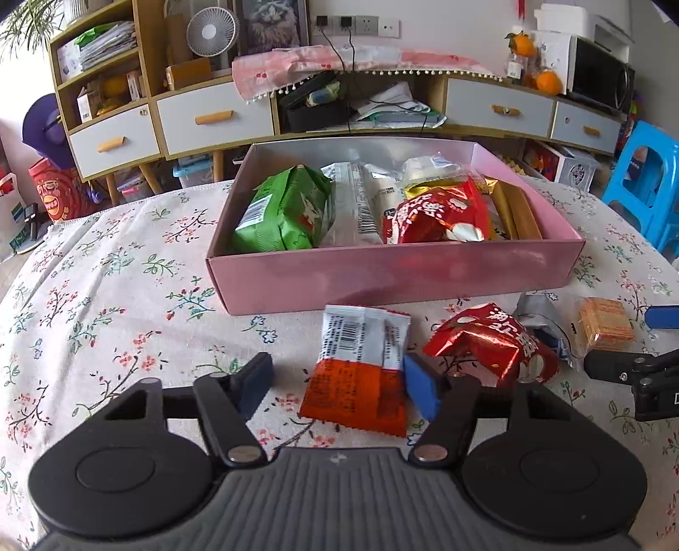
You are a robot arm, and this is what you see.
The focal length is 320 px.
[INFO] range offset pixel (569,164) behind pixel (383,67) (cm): 19.4
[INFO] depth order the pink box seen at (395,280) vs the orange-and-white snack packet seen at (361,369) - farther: pink box
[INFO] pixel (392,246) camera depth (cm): 16.3
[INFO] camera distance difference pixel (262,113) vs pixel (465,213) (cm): 66.8
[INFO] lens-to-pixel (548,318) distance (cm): 15.4
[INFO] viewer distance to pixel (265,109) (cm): 82.4
